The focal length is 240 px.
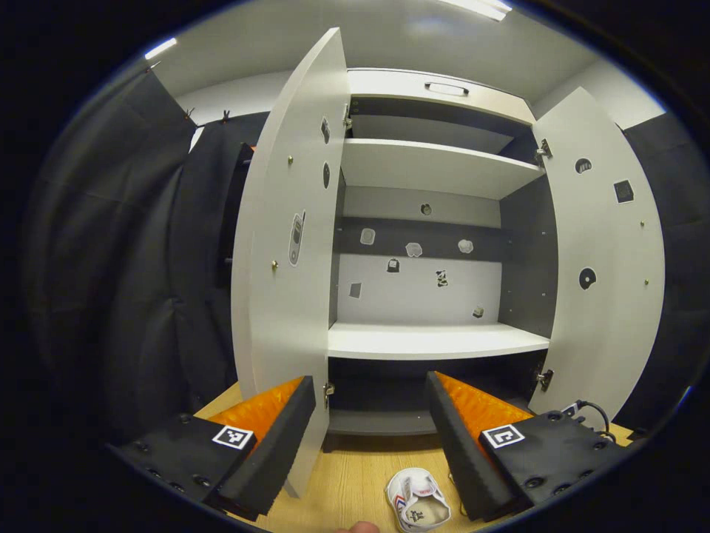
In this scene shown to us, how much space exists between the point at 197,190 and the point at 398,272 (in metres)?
0.85

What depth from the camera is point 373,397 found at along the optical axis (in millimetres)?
484

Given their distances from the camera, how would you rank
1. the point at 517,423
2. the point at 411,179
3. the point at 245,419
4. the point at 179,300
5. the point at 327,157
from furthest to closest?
the point at 179,300 → the point at 411,179 → the point at 327,157 → the point at 245,419 → the point at 517,423

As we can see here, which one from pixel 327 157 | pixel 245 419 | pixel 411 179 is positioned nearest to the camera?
pixel 245 419

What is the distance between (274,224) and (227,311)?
79.8cm

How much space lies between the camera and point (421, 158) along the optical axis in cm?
43.8

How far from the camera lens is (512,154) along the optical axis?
1.569 feet

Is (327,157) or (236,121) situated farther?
(236,121)

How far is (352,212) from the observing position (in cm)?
63.7

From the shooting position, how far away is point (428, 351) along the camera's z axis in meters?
0.36

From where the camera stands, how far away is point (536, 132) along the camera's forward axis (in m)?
0.34

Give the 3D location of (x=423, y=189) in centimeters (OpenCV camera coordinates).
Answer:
(19.0, -24.7, 61.6)

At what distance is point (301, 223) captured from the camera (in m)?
0.21

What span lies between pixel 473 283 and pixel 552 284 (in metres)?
0.26

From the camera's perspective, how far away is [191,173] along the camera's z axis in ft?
2.41

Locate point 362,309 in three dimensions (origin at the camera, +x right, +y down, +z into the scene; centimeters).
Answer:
(1.9, 13.4, 64.7)

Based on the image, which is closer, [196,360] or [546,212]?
[546,212]

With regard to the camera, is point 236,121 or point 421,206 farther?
point 236,121

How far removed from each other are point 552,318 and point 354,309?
1.657 ft

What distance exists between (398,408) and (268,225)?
50.5cm

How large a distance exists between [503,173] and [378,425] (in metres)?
0.68

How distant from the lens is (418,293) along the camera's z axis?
0.64 metres

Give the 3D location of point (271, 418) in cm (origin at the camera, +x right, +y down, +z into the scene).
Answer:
(-4.3, 8.5, 8.9)
